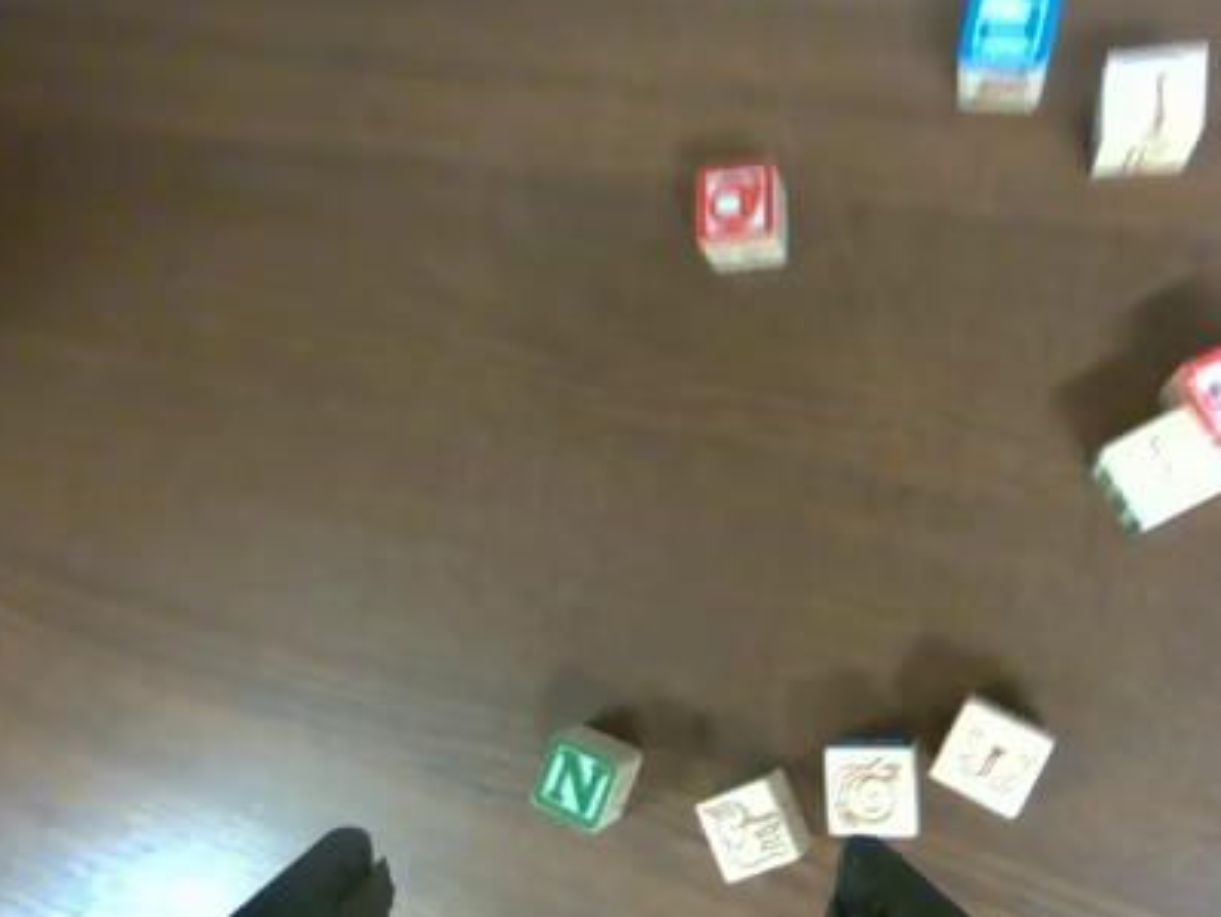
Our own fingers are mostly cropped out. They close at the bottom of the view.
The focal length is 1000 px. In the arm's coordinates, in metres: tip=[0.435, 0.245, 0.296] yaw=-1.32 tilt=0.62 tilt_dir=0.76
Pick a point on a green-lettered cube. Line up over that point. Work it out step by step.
Green-lettered cube: at (590, 768)
Going straight down, the gripper lands at: (863, 690)
Offset right in the picture ≈ -0.100 m
Offset up in the picture ≈ -0.031 m
Picture right, in the arm's axes = (cos(yaw), sin(yaw)) = (cos(-1.32), sin(-1.32)) = (0.248, -0.969)
Picture up, in the arm's axes = (-sin(yaw), cos(yaw)) = (0.969, 0.248)
Move = offset right × picture right + offset up × picture up = -0.100 × (0.248, -0.969) + (-0.031) × (0.969, 0.248) = (-0.055, 0.089) m
Goal = tip + move = (0.435, 0.245) + (-0.055, 0.089) = (0.380, 0.334) m
Length of the move = √((-0.055)² + 0.089²) = 0.105 m
Lined up to begin with (within 0.02 m)? 0.105 ≥ 0.02, so no
